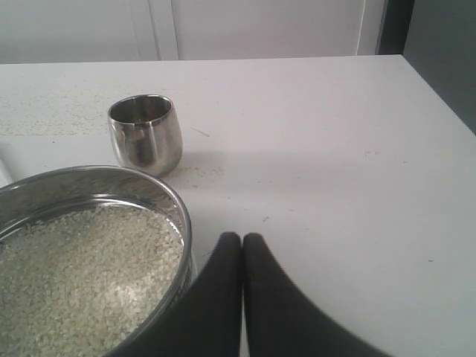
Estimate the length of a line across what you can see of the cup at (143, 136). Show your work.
Real size ≈ 6.9 cm
Endpoints: (113, 143), (180, 129)
Size in the image = √((180 - 113)² + (143 - 129)²) = 68 px
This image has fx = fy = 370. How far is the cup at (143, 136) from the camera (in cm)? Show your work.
Distance = focal length · real size / size in the image = 370 · 6.9 / 68 = 37.5 cm
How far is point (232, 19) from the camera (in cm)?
93.3
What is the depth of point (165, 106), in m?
0.398
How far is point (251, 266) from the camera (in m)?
0.094
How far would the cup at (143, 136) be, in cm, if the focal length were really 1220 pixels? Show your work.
Distance = focal length · real size / size in the image = 1220 · 6.9 / 68 = 123.8 cm
